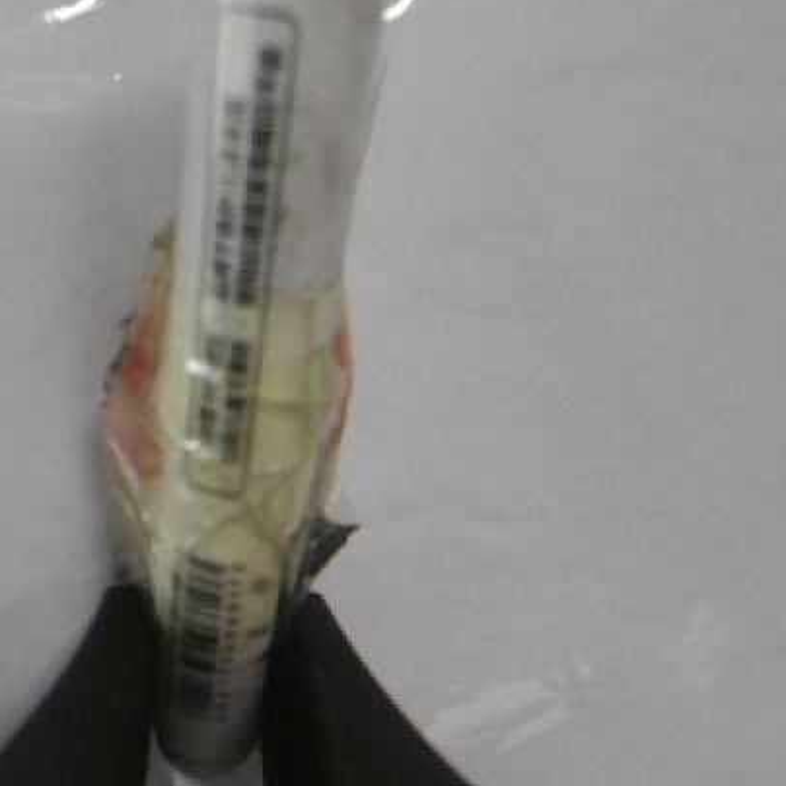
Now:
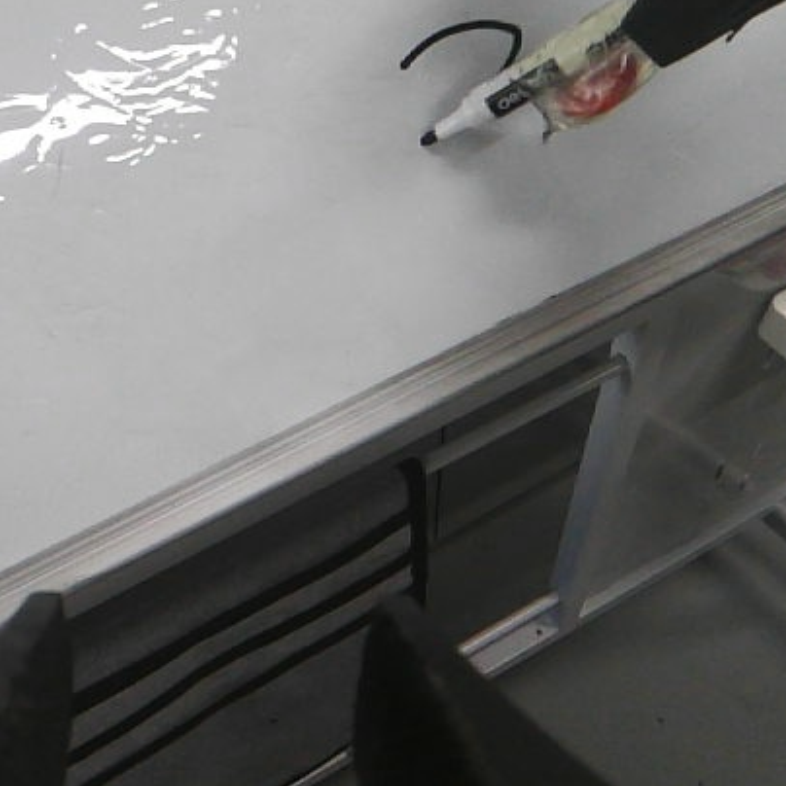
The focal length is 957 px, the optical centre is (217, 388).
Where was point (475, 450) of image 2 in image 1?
out of view
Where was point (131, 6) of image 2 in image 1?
out of view
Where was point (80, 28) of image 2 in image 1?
out of view
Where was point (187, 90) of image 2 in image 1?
out of view
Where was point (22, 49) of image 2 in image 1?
out of view
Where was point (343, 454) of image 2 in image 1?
out of view
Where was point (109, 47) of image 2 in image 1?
out of view
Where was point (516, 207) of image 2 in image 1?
out of view
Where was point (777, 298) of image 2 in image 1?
out of view
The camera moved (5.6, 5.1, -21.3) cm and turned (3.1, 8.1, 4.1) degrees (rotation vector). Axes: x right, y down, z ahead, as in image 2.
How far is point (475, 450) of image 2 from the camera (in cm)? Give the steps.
Same point in image 1: out of view, so can't triangulate
Estimated depth ≈ 52.1 cm
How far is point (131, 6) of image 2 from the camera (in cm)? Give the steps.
Same point in image 1: out of view, so can't triangulate
Estimated depth ≈ 32.6 cm
